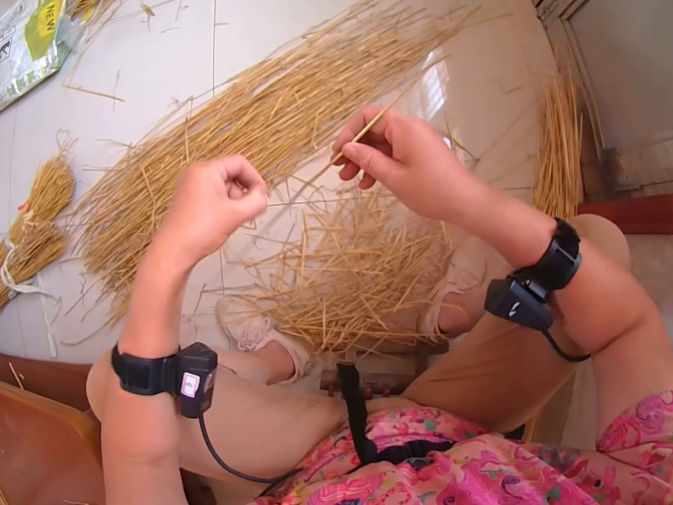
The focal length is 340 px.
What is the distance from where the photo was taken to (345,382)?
1.648 feet

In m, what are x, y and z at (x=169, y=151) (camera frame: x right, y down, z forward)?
(-0.368, -0.221, 0.664)

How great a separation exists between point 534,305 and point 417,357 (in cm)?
47.8

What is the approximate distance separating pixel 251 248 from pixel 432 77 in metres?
1.709

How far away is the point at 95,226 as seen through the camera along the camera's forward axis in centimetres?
68.6

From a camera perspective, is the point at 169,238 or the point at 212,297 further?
the point at 212,297

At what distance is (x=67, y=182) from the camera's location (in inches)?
25.41

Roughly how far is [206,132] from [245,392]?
0.531m

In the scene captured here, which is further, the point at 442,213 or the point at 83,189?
the point at 83,189

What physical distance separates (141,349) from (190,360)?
0.149 ft

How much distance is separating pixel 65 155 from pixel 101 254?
31.1cm

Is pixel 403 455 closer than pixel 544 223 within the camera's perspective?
No

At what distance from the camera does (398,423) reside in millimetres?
372

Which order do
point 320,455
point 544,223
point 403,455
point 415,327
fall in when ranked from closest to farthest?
point 544,223 < point 403,455 < point 320,455 < point 415,327

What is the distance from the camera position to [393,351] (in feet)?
2.274

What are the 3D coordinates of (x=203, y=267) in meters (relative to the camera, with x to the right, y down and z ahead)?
(-0.290, 0.037, 0.706)

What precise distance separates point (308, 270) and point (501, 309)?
0.474 m

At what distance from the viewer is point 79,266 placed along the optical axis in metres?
0.708

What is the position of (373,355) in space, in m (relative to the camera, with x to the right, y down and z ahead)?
(0.081, 0.218, 0.692)

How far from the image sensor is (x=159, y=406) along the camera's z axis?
0.260m

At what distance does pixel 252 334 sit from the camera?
0.652 m

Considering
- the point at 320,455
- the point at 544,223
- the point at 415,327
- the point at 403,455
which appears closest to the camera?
the point at 544,223

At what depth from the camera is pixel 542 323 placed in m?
0.264
